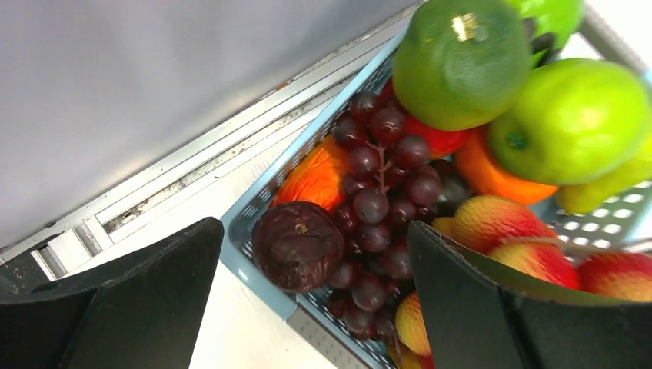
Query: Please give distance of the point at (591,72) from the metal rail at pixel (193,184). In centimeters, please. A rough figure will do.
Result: 28 centimeters
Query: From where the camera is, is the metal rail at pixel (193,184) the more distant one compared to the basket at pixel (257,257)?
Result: yes
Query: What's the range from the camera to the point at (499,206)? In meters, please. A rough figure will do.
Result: 0.17 meters
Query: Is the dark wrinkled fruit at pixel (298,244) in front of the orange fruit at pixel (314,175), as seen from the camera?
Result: yes
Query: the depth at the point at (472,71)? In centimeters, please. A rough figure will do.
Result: 16 centimeters
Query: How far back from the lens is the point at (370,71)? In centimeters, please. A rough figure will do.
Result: 21 centimeters
